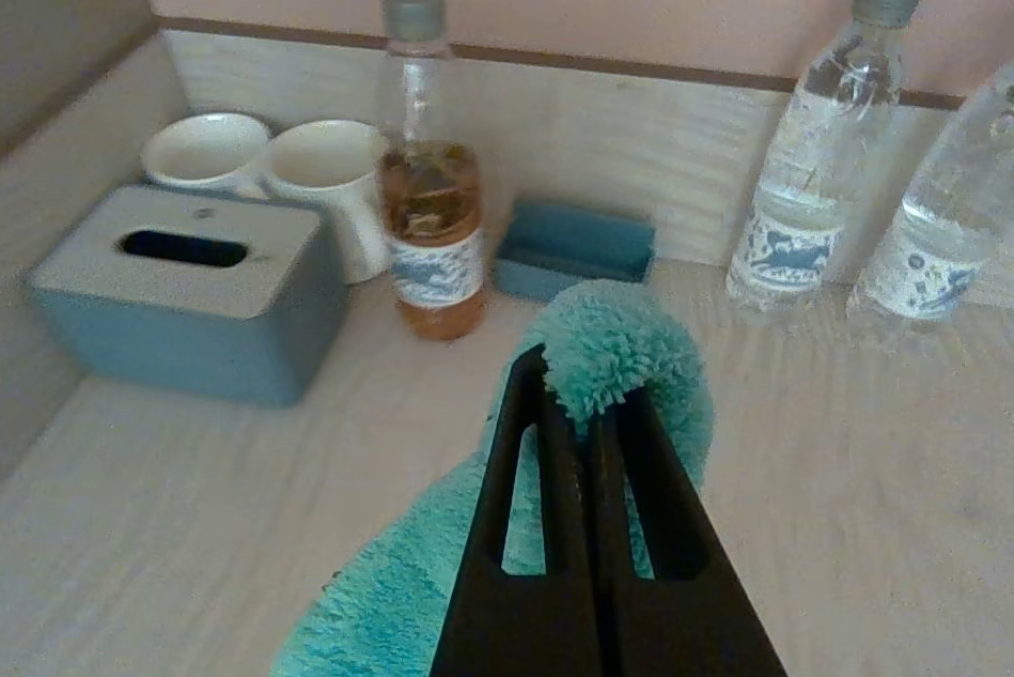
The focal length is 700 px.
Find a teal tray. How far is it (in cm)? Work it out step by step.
Position in the image: (571, 251)
Endpoints: (502, 243), (648, 270)
Size in the image = √((648 − 502)² + (270 − 243)²) = 148 px
True size ≈ 11.2 cm
Depth = focal length × true size ÷ size in the image = 700 × 11.2 ÷ 148 = 53.0 cm
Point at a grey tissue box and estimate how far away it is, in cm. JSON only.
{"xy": [186, 289], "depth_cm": 41.5}
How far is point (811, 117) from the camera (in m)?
0.412
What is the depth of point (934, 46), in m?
0.417
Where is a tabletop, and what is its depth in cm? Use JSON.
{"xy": [947, 513], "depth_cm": 41.4}
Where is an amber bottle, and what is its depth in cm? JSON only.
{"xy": [433, 226], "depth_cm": 43.0}
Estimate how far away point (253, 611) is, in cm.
38.1
